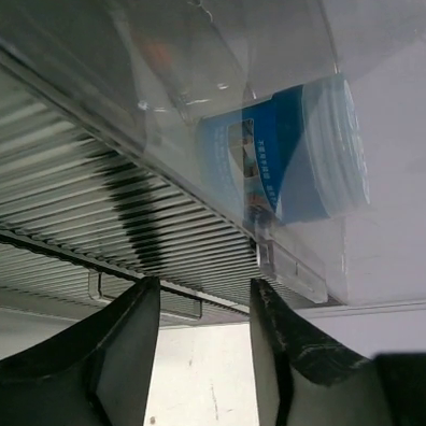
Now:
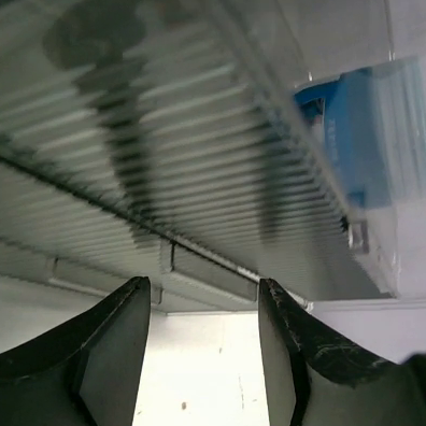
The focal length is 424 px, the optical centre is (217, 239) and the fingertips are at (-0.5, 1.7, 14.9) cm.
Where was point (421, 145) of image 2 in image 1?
[348, 159]
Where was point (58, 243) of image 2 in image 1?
out of view
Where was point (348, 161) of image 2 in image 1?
[278, 178]
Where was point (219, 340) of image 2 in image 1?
[189, 352]
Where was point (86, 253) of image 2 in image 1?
[22, 283]
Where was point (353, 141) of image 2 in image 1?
[283, 159]
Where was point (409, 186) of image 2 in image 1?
[342, 198]
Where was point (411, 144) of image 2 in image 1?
[339, 159]
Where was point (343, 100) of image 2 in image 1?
[272, 121]
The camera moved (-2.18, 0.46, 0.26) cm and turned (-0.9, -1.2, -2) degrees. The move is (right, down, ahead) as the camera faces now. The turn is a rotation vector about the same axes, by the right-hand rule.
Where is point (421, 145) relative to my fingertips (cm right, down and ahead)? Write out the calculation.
Same point in image 1: (348, 159)
Lens distortion: small
Without the rotation = (348, 159) rotated by (0.9, 1.2, 2) degrees = (361, 156)
Parallax in x = 361 - 421 = -60 px
Pixels from centre = 361 - 217 = 144 px
Depth = (focal length × move right - pixels from centre × move ahead) / parallax = (424 × (-2.18) - 144 × 0.26) / (-60) = (-924.32 - 37.44) / (-60) = -961.76 / (-60) = 16.0 cm
Right of the camera = (x - centre x) × depth / focal length = (421 - 217) × 16.0 / 424 = 7.7 cm
Down from the camera = (y - centre y) × depth / focal length = (145 - 239) × 16.0 / 424 = -3.5 cm
Offset = (right, down, depth) - fingertips = (7.7, -3.5, 16.0) - (-0.5, 1.7, 14.9) = (8.2, -5.2, 1.1) cm
Between the fingers? no
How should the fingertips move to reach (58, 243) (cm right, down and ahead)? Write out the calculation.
Same point in image 1: out of view, so can't triangulate
Estimated depth ≈ 13.3 cm
Right of the camera = (x - centre x) × depth / focal length = (58 - 217) × 13.3 / 424 = -5.0 cm
Down from the camera = (y - centre y) × depth / focal length = (243 - 239) × 13.3 / 424 = 0.1 cm
Offset = (right, down, depth) - fingertips = (-5.0, 0.1, 13.3) - (-0.5, 1.7, 14.9) = (-4.5, -1.6, -1.6) cm
Between the fingers? no
